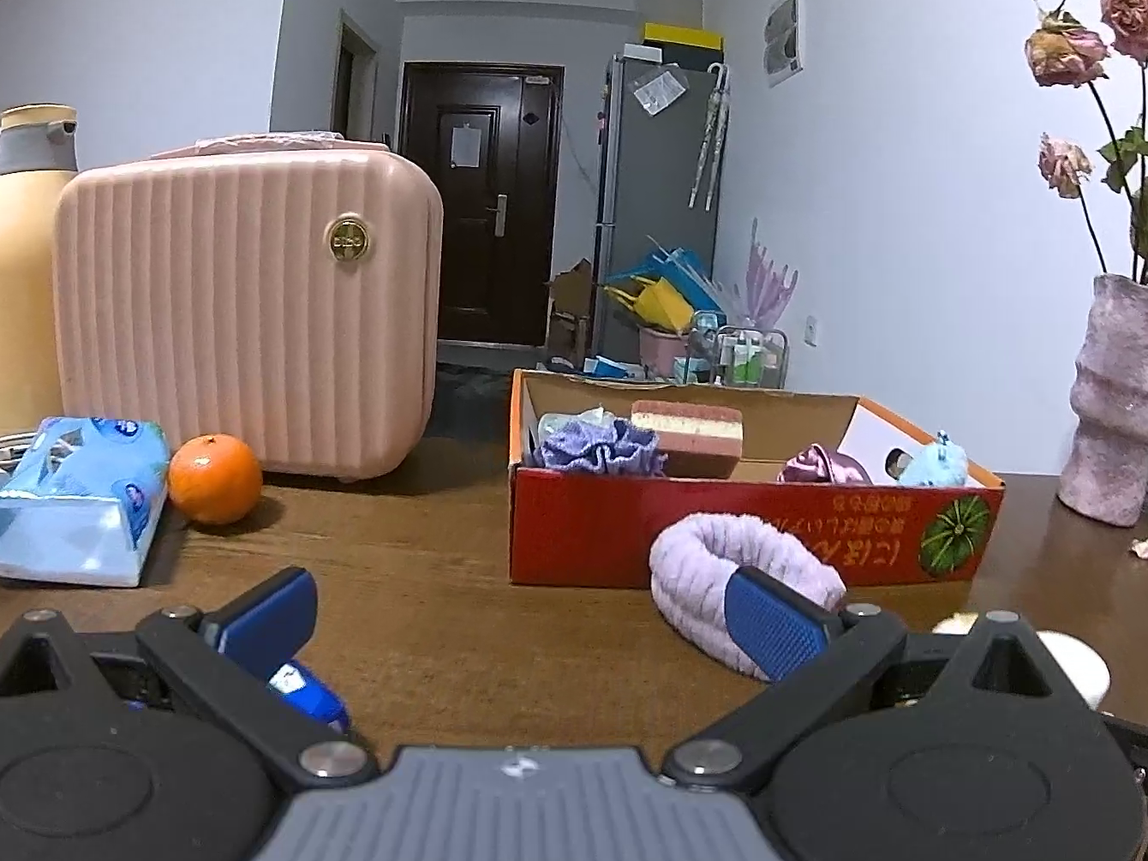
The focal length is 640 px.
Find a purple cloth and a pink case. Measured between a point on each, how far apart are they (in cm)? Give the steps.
Purple cloth: at (580, 448), depth ≈ 32.7 cm
Pink case: at (252, 289), depth ≈ 39.8 cm
Gap in the image plane ≈ 23.4 cm
Depth gap = 39.8 - 32.7 = 7.1 cm
Straight-line distance = √(gap in the image plane² + depth gap²) = √(23.4² + 7.1²) = 24.5 cm
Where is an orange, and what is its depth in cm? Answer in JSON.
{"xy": [214, 471], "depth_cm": 36.2}
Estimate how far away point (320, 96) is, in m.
2.841
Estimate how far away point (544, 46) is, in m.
4.130
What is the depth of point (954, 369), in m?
1.054
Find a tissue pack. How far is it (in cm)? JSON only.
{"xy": [76, 514], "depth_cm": 27.6}
